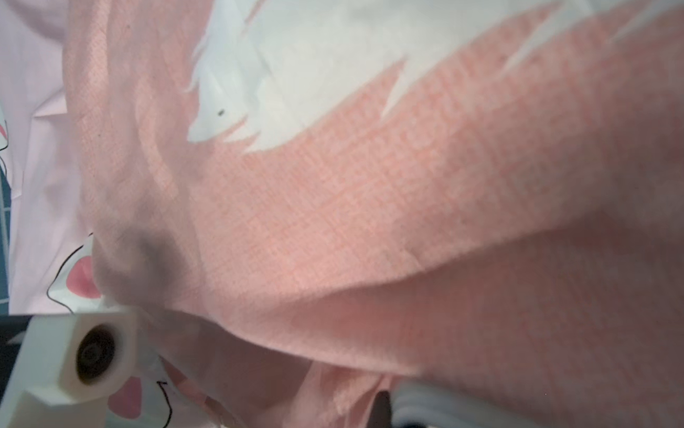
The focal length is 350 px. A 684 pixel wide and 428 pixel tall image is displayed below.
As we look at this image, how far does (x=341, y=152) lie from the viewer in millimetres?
80

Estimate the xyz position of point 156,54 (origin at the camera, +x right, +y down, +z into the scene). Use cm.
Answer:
(-6.5, -5.3, 13.2)

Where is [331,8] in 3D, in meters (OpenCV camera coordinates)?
(-0.002, -0.038, 0.070)

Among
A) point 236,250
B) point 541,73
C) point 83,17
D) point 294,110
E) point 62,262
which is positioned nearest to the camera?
point 541,73

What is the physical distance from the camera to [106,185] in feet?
0.68

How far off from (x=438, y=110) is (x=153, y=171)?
0.13 metres

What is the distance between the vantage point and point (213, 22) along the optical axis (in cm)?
9.6

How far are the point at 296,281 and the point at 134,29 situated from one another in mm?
119

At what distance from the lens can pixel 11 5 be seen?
0.34 meters

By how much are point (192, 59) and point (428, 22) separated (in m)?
0.08

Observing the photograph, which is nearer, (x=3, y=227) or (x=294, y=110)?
(x=294, y=110)

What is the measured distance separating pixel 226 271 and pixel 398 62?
87mm

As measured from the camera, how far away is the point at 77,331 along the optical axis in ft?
0.46

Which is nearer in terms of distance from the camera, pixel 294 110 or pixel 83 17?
pixel 294 110

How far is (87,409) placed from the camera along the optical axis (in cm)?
14.7

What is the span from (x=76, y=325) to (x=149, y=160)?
62mm

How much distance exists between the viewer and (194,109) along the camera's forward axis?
113 millimetres

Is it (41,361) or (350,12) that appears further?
(41,361)

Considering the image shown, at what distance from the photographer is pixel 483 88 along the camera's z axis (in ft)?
0.19

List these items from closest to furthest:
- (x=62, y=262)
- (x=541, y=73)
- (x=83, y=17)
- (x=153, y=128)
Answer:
(x=541, y=73), (x=153, y=128), (x=83, y=17), (x=62, y=262)

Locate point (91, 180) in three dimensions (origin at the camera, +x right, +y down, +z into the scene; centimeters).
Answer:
(-14.4, -1.9, 22.4)

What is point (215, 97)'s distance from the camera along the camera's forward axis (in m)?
0.10
